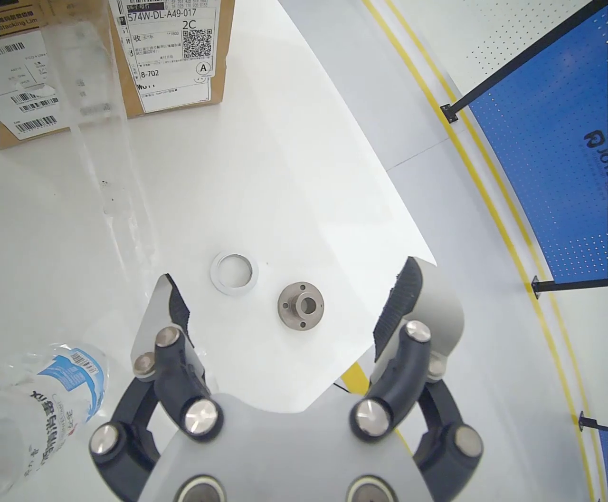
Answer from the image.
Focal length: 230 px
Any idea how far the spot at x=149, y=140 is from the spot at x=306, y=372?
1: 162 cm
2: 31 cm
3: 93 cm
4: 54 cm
2

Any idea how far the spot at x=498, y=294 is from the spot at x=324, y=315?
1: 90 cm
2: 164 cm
2

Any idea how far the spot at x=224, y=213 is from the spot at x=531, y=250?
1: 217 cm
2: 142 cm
1

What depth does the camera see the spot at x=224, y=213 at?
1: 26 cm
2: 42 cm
1

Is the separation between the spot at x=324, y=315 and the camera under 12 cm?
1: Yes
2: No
2

